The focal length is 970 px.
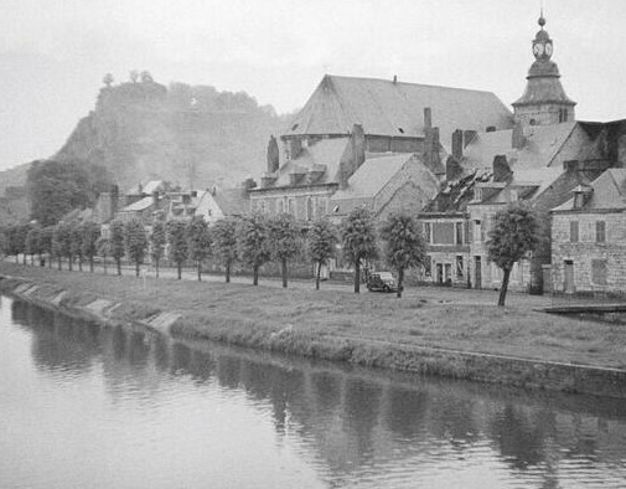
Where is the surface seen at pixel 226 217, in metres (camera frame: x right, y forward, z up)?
(-5.47, 61.36, 1.69)

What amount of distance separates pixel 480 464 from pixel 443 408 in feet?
17.6

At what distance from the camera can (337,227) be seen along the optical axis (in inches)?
2114

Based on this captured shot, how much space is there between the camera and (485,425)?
1021 inches

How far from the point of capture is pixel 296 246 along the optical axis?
5315 centimetres

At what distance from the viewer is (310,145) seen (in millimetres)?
70882

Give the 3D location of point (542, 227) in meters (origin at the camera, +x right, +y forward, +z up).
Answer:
(10.58, 44.22, 0.77)

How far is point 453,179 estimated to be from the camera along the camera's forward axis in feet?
179

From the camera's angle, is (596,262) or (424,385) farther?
(596,262)

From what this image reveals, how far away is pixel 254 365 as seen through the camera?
3676 cm

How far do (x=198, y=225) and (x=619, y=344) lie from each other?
120 feet

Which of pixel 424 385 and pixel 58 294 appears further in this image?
pixel 58 294

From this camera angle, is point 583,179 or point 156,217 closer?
point 583,179

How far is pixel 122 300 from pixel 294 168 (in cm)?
1699

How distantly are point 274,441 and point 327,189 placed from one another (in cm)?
3791

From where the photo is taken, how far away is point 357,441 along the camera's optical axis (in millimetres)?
24973

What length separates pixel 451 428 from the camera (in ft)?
84.2

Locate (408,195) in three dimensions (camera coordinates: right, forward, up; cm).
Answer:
(557, 5623, 286)

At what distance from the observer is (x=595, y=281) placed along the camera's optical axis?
42.0 metres

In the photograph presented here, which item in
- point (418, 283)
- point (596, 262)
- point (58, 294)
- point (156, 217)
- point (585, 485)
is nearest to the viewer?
point (585, 485)

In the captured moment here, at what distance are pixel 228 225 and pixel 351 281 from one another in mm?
8469

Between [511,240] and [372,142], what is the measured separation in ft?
120

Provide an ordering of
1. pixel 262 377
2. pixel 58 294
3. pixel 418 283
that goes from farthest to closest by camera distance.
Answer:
1. pixel 58 294
2. pixel 418 283
3. pixel 262 377
